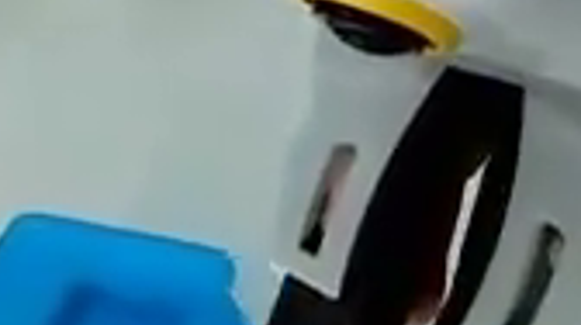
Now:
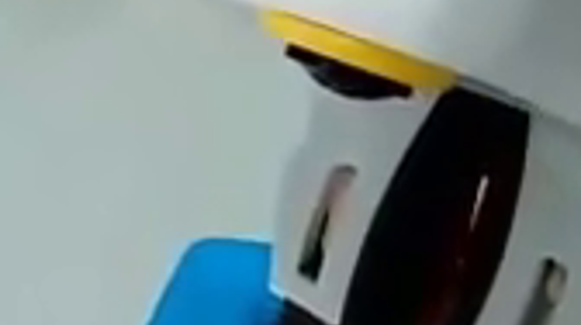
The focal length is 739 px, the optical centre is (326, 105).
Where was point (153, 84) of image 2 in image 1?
[46, 85]
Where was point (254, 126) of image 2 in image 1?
[115, 124]
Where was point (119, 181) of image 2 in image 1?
[5, 167]
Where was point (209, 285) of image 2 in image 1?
[33, 249]
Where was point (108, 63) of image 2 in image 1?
[15, 66]
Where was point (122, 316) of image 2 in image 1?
out of view
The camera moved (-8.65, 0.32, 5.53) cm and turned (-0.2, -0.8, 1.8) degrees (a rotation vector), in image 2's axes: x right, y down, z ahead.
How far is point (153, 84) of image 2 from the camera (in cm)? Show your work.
Same point in image 1: (46, 85)
Lens distortion: too large to triangulate
Depth by eye: about 44.8 cm
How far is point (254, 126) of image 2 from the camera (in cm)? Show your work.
Same point in image 1: (115, 124)
Lens distortion: too large to triangulate
Depth by eye: about 39.7 cm
